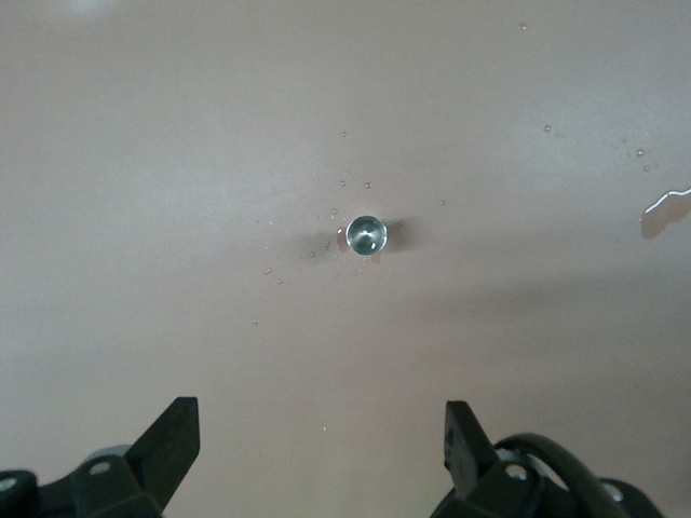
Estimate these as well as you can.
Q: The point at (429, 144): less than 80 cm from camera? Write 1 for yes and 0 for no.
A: 1
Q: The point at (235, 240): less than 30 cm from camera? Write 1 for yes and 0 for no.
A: 0
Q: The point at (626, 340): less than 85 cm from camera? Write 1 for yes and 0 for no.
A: 1
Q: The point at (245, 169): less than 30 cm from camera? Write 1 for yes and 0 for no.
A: 0
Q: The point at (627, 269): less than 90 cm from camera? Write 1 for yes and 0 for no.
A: 1
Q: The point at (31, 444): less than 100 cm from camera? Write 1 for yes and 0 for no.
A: 1
